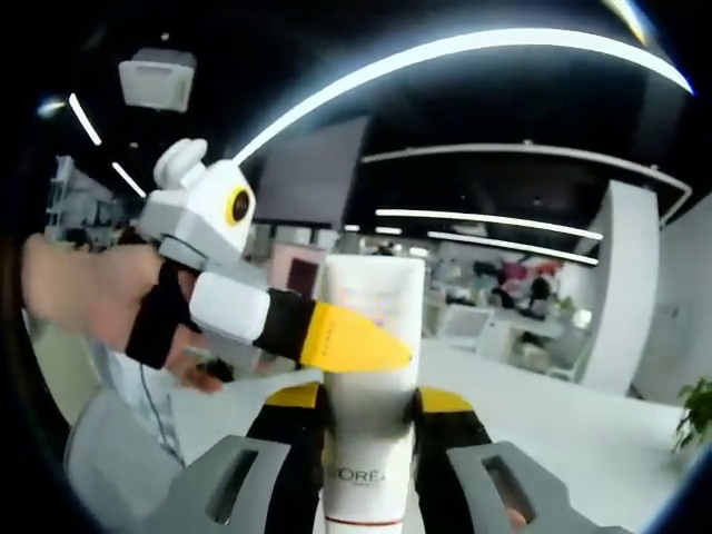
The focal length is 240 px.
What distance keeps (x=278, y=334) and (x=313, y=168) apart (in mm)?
725

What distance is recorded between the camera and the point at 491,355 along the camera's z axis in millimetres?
2134

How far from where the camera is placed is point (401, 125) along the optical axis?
259.5 centimetres

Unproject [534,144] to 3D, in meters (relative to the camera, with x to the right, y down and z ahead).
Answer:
(1.799, -1.488, 1.818)

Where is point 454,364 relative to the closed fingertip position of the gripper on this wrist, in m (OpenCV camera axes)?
(0.342, 0.306, 0.786)

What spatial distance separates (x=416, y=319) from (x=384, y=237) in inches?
210.02

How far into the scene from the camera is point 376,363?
0.311 feet

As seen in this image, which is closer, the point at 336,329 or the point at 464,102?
the point at 336,329

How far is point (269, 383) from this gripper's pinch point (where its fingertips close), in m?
0.560

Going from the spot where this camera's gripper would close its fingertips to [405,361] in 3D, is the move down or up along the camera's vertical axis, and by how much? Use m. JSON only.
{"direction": "up", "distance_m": 0.020}

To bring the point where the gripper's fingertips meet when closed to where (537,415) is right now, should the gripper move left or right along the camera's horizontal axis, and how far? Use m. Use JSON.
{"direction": "right", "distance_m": 0.506}

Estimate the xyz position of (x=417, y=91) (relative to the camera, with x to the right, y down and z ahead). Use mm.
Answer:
(509, -2044, 1943)

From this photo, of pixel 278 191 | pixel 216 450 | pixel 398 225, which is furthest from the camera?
pixel 398 225

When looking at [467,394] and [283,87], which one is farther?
[283,87]

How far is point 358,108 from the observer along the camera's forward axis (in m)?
2.372

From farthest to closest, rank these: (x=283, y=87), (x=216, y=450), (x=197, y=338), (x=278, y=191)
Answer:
(x=283, y=87) → (x=278, y=191) → (x=197, y=338) → (x=216, y=450)

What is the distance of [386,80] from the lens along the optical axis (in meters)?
1.848

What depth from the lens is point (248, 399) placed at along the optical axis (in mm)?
454

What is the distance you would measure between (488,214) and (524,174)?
161.9 centimetres

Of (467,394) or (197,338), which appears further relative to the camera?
(467,394)

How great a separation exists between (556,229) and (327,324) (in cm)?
531.0

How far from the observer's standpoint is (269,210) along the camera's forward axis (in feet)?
2.633

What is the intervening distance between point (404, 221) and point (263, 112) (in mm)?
3728

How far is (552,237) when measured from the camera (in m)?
3.768

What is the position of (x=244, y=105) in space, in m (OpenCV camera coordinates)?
(-1.608, -2.207, 2.059)

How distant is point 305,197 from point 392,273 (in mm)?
660

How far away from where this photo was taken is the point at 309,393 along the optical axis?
96 millimetres
